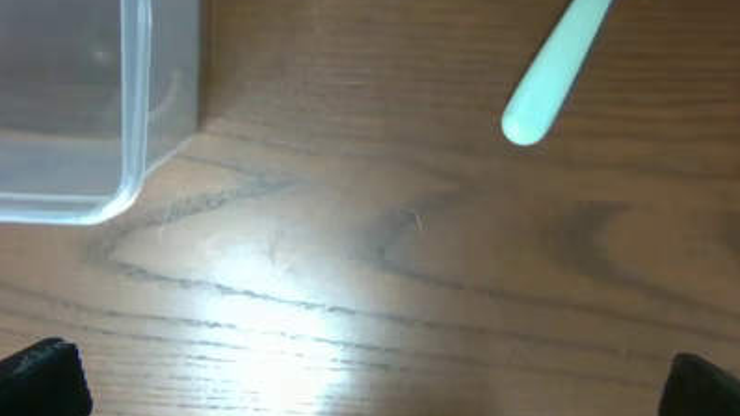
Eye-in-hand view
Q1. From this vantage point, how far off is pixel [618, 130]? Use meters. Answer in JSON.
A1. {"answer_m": 0.278}

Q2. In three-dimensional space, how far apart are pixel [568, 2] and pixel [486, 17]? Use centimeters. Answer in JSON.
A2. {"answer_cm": 3.7}

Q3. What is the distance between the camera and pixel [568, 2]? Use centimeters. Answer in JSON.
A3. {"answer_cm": 26.4}

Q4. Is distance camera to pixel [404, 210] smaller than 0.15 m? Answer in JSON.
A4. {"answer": false}

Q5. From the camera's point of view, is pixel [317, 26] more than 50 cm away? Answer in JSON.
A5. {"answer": false}

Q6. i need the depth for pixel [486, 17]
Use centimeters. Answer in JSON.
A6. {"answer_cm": 26.8}

